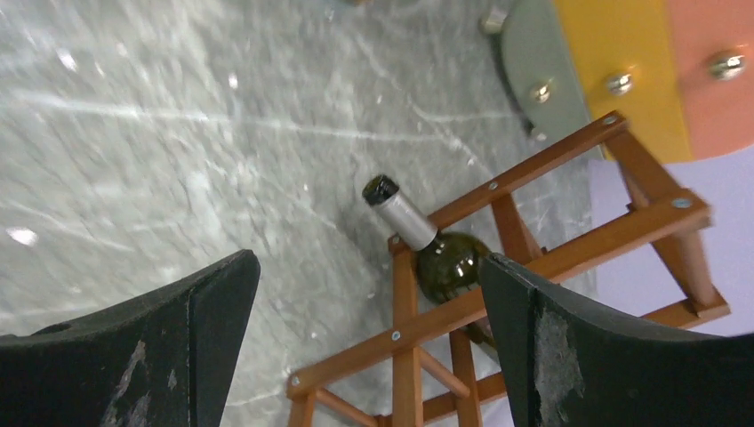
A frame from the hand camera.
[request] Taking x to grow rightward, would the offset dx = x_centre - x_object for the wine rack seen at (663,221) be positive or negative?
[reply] Negative
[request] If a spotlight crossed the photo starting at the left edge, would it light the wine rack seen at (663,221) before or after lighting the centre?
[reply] After
